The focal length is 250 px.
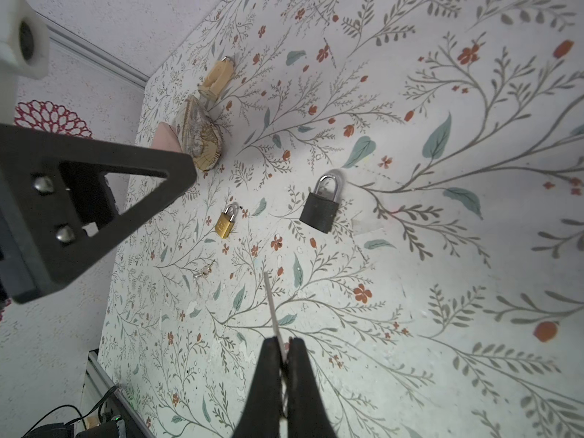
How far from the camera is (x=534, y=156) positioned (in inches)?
5.83

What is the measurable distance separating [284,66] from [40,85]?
2.221 feet

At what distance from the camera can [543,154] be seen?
14.6cm

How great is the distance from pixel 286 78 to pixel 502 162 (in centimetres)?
23.9

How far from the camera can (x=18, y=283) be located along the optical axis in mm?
93

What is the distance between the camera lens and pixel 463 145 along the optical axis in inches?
6.76

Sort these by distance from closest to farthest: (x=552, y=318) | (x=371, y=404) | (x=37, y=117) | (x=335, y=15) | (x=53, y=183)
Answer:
(x=53, y=183) → (x=552, y=318) → (x=371, y=404) → (x=335, y=15) → (x=37, y=117)

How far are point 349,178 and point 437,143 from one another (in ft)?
0.232

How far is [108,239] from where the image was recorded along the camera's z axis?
110 millimetres

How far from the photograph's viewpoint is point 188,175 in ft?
0.439

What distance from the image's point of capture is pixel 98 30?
588 millimetres

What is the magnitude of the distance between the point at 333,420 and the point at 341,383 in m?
0.028

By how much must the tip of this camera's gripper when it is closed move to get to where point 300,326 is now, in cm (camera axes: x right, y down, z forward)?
(1.1, 4.6, 13.9)

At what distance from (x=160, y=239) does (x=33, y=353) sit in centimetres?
44.4

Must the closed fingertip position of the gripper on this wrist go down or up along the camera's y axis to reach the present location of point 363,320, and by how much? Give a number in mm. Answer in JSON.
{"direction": "down", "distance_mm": 27}

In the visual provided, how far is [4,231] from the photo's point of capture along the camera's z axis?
0.088 meters

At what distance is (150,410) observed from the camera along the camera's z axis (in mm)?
385

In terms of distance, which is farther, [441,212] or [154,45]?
[154,45]

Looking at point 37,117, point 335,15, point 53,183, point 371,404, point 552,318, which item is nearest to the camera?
point 53,183

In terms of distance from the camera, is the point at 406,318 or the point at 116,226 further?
the point at 406,318

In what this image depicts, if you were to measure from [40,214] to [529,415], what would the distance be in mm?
251

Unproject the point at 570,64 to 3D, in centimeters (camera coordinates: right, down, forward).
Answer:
(16.0, -8.4, 14.4)

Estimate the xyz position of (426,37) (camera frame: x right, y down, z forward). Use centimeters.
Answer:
(10.9, -13.8, 19.8)

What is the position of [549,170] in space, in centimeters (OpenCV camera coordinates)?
(14.7, -2.6, 14.3)

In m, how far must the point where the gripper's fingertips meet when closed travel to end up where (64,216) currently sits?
0.107

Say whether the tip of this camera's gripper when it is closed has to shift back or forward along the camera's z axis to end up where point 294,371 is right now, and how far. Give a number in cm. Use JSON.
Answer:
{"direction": "back", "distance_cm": 2.0}

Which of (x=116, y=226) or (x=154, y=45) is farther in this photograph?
(x=154, y=45)
